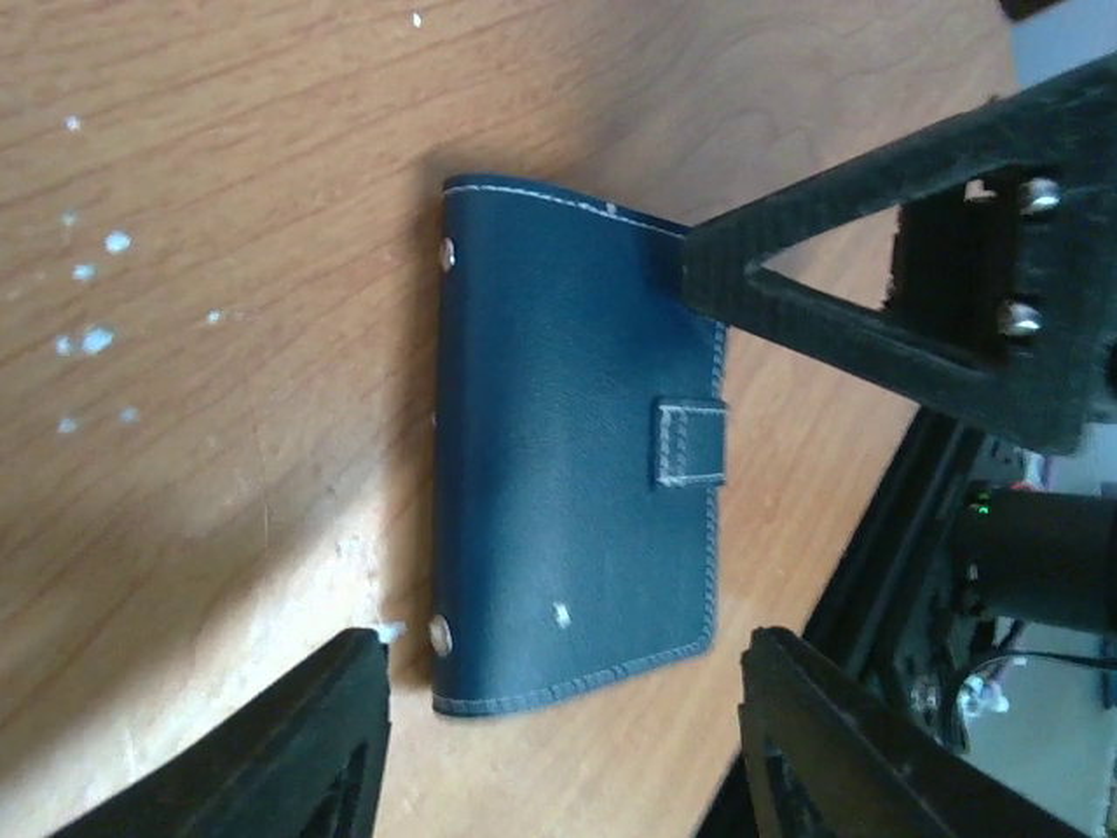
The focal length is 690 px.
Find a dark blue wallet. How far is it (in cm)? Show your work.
Position in the image: (580, 419)
Endpoints: (575, 694), (584, 197)
Apparent span = sqrt((584 - 575)^2 + (694 - 197)^2) = 497 px
Actual span ≈ 10.2 cm
Depth = focal length * actual span / apparent span = 690 * 10.2 / 497 = 14.2 cm
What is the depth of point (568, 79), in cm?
16.4
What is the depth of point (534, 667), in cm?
13.2
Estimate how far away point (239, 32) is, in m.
0.113
